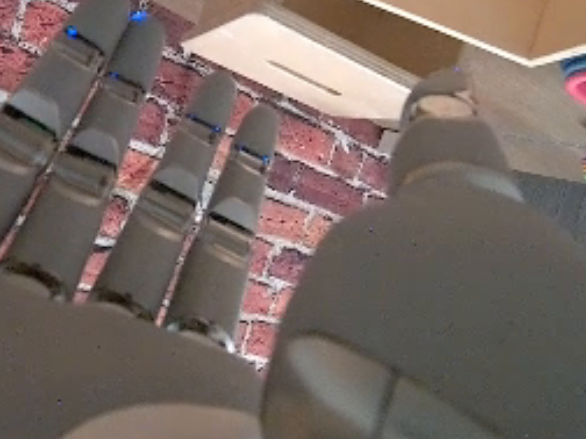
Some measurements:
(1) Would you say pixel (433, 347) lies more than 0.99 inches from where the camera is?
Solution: Yes
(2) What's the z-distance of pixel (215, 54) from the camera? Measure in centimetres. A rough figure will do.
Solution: 36 centimetres
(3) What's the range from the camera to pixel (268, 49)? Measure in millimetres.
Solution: 314 millimetres
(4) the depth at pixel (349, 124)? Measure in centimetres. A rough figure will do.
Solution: 102 centimetres
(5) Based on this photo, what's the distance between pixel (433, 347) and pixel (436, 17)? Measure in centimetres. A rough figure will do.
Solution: 25 centimetres
